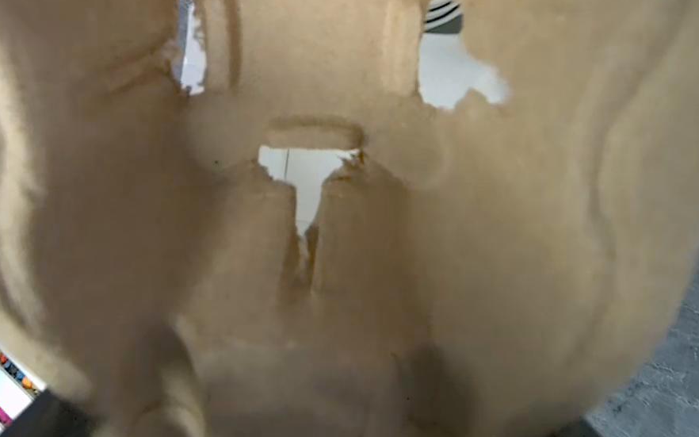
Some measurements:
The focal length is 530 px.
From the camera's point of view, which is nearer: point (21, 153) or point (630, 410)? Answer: point (21, 153)
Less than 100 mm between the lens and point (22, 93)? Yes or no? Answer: yes
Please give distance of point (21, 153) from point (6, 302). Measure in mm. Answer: 19 mm
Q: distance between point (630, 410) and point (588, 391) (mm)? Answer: 405 mm
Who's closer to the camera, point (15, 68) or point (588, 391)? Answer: point (15, 68)
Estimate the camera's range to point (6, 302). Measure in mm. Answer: 67 mm
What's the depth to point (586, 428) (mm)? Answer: 84 mm
